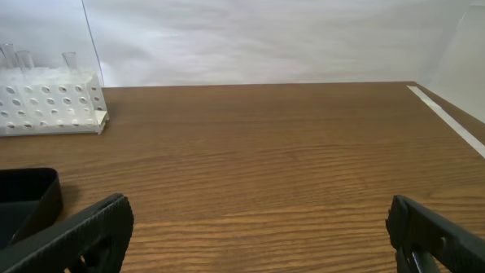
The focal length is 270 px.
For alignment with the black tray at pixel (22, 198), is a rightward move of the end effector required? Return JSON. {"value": false}
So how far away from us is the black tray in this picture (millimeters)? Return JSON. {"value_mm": 307}
